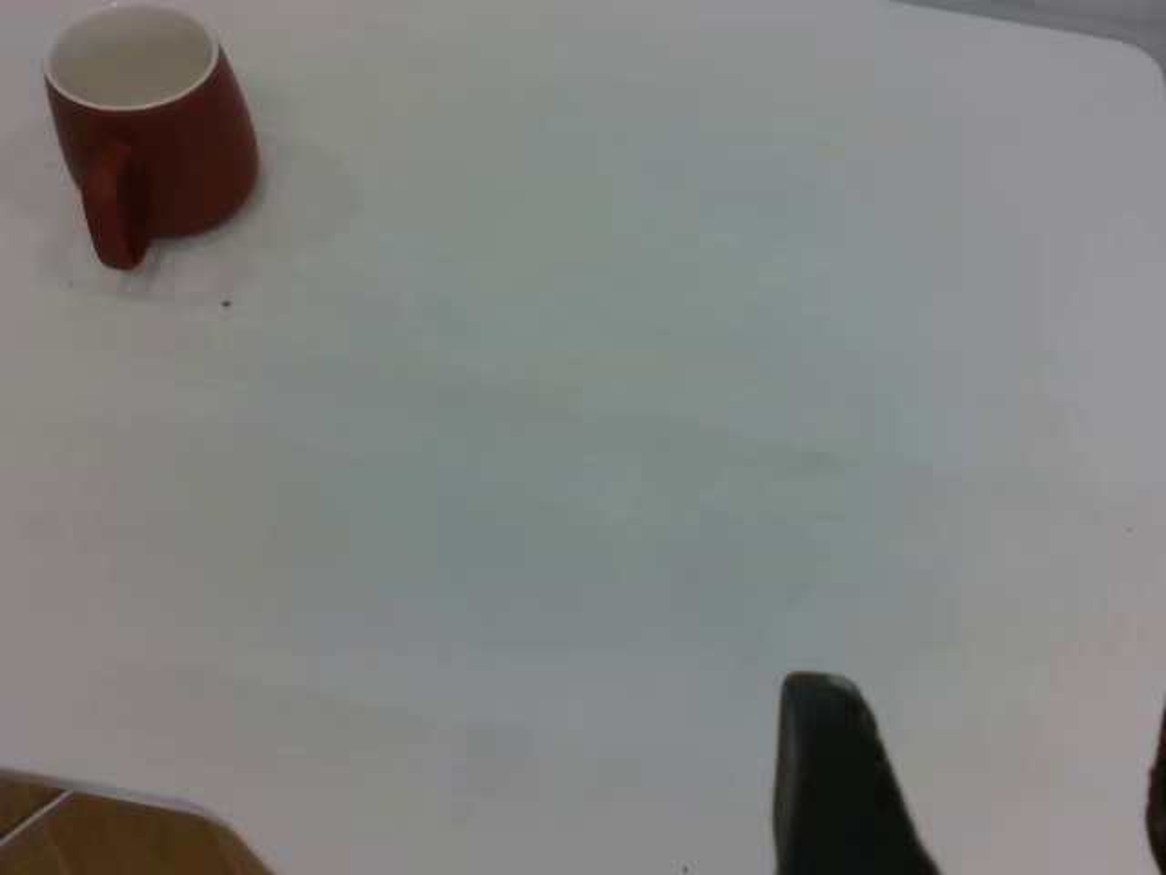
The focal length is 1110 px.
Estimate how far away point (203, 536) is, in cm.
49.0
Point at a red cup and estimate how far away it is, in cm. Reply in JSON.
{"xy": [152, 124], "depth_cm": 51.5}
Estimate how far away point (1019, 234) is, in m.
0.603
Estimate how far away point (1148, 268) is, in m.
0.594
